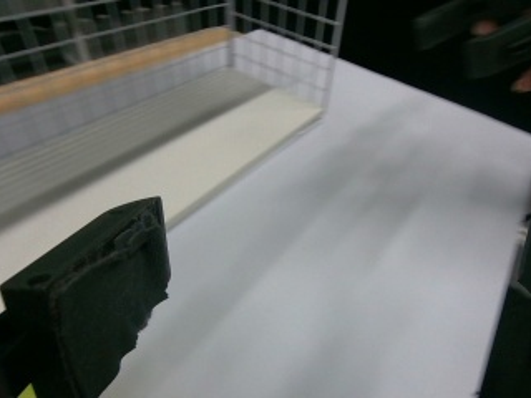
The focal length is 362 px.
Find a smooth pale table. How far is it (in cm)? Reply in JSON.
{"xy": [357, 274], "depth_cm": 29.0}
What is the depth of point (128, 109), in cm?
38.9
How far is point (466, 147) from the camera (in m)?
0.457
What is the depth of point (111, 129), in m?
0.358
